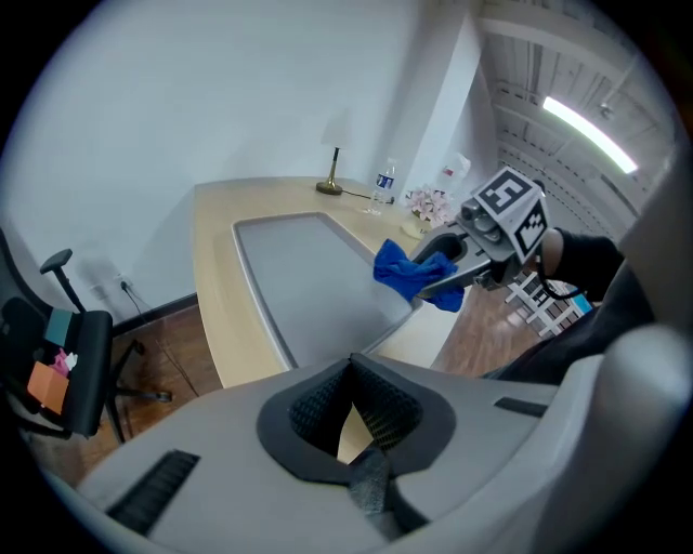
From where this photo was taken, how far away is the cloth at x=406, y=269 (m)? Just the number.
0.175

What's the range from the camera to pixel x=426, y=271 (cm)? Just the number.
16.9

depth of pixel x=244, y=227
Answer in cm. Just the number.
34.5

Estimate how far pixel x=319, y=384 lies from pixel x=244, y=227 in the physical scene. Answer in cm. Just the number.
39.6

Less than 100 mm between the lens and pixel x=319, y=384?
Yes.

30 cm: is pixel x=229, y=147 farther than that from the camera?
Yes.

